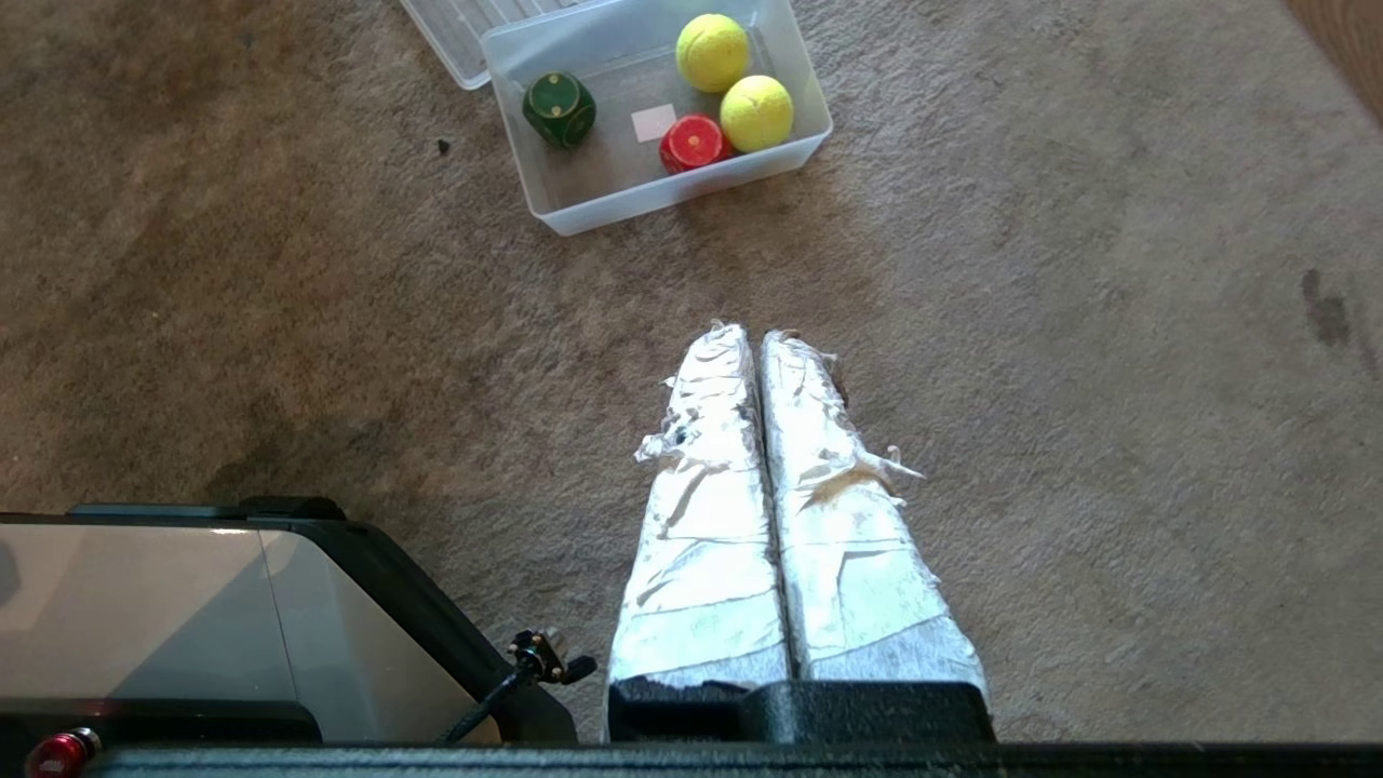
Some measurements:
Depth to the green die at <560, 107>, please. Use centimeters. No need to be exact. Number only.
61
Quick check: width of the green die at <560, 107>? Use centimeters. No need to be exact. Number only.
6
